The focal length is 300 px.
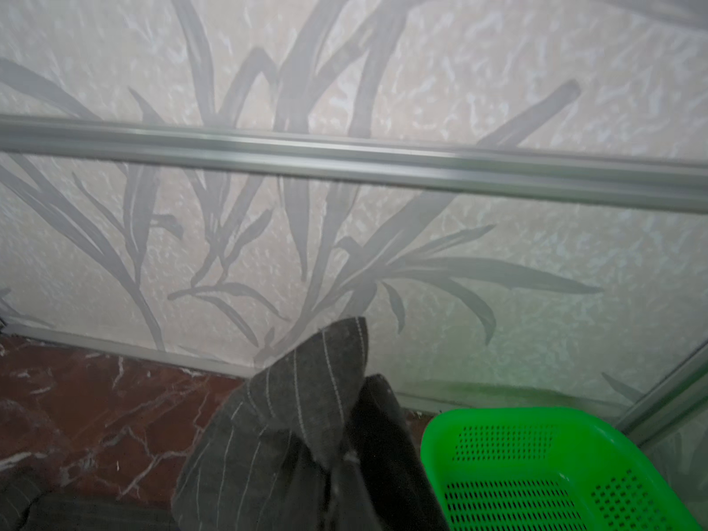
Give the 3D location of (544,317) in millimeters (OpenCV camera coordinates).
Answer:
(249, 65, 423)

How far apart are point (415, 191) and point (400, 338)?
0.749ft

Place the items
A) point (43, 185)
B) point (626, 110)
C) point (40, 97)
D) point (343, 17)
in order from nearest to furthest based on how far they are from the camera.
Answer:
1. point (343, 17)
2. point (626, 110)
3. point (40, 97)
4. point (43, 185)

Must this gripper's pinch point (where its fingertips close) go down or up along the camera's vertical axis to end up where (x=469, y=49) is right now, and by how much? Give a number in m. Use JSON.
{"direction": "up", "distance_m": 0.221}

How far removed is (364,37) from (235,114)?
0.15 m

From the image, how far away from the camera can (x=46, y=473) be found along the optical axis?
38.0 centimetres

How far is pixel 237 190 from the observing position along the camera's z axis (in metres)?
0.36

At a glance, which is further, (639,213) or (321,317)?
(321,317)

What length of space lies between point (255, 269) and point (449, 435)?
0.34 metres

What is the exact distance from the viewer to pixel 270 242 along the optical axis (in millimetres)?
398

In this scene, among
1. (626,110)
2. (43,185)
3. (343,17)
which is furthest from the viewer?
(43,185)

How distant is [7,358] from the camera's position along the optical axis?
50.1 cm

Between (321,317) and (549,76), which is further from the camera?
(321,317)

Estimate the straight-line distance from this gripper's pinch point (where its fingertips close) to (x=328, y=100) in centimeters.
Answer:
28.4

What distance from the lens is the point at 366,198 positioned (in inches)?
13.76

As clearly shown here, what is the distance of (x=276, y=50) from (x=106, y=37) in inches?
6.88

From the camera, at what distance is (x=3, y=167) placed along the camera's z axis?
36.3 cm

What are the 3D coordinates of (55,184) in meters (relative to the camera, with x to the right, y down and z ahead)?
(-0.414, -0.106, 0.373)

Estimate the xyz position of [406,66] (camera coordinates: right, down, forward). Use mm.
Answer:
(45, -166, 273)

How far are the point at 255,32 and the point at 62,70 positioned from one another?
22.6cm

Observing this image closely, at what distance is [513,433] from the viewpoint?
1.394 feet

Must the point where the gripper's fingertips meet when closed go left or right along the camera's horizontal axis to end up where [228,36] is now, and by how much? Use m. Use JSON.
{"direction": "left", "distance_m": 0.106}

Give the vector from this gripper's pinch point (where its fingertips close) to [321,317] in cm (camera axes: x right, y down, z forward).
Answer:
(-4.4, 2.6, 37.5)

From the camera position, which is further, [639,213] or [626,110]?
[639,213]

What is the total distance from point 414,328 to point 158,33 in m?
0.45

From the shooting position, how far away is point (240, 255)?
41.5cm

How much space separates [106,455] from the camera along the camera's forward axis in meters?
0.41
